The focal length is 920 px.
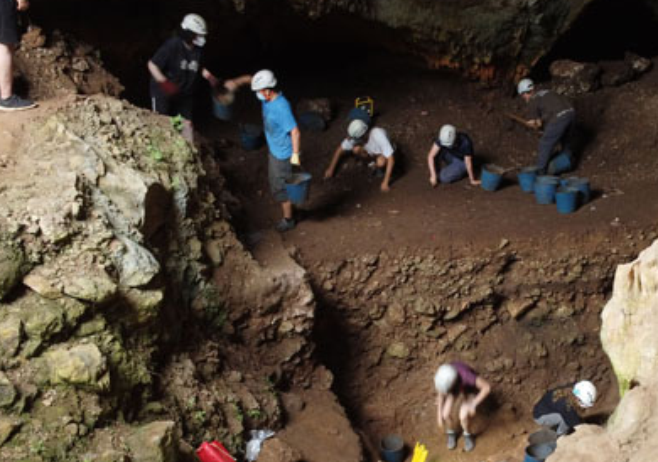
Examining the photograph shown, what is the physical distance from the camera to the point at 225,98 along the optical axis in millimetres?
11182

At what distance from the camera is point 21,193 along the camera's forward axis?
24.9ft

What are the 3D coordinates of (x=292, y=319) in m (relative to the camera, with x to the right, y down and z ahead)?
(-0.36, 0.88, 9.22)

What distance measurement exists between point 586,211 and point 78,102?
5.80 meters

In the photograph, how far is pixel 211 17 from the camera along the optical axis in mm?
11674

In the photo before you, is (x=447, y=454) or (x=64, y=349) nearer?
(x=64, y=349)

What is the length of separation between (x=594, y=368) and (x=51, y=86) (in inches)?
265

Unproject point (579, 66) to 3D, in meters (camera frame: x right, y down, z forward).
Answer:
(3.50, -2.29, 12.87)

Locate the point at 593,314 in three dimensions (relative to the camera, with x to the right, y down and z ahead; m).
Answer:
(3.11, 0.98, 10.66)

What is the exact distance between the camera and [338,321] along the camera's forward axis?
33.7ft

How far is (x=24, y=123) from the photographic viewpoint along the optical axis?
8.50 meters

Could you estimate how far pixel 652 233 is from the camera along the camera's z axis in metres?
10.6

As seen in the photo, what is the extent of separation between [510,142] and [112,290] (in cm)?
672

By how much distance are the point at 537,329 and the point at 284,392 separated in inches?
130

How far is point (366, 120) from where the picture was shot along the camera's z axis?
39.4 ft

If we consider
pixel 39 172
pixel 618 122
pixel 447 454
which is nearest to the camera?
pixel 39 172

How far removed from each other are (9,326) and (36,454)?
1.00 m

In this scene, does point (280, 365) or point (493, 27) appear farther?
point (493, 27)

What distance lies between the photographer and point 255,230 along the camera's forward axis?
10.3 metres

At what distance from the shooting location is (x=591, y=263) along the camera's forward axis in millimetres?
10501

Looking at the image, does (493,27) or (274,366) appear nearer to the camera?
(274,366)

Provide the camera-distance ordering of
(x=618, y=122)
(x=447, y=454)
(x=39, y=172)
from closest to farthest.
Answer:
(x=39, y=172) < (x=447, y=454) < (x=618, y=122)

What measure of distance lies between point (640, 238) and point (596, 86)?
119 inches
